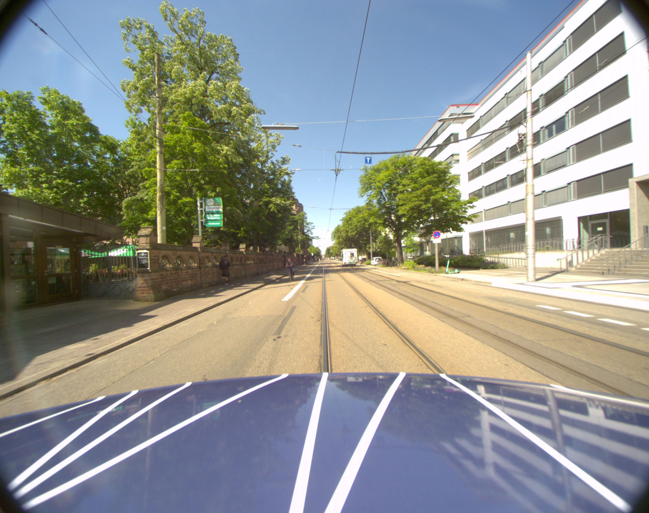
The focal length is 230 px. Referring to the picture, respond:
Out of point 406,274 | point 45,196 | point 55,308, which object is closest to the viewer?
point 55,308

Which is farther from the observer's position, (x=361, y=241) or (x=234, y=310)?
(x=361, y=241)

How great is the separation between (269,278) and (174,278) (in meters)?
9.76

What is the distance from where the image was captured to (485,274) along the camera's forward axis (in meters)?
16.0

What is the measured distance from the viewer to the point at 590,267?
13190mm

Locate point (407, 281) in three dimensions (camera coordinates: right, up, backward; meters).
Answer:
(5.05, -1.40, -14.18)

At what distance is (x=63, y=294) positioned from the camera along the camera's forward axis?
332 inches

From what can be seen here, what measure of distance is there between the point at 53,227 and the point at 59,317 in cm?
266

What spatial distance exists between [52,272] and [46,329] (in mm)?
4003

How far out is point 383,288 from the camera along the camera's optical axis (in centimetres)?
1151

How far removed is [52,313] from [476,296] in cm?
1437

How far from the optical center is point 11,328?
18.6 ft

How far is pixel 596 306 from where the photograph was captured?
6.93 metres

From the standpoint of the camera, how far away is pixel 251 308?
26.5 feet

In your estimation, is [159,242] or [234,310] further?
[159,242]

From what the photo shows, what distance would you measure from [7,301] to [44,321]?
89 cm

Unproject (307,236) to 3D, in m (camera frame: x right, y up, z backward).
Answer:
(-5.36, 6.90, -68.44)

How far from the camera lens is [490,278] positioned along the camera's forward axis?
13526 mm

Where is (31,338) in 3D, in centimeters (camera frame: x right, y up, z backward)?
(-663, -179, -514)

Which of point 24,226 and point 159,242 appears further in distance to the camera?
point 159,242

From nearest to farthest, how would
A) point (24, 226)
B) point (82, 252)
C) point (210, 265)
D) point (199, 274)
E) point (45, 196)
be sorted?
1. point (24, 226)
2. point (82, 252)
3. point (199, 274)
4. point (210, 265)
5. point (45, 196)

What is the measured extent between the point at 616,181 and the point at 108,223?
4807cm

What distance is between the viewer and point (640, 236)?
1366 cm
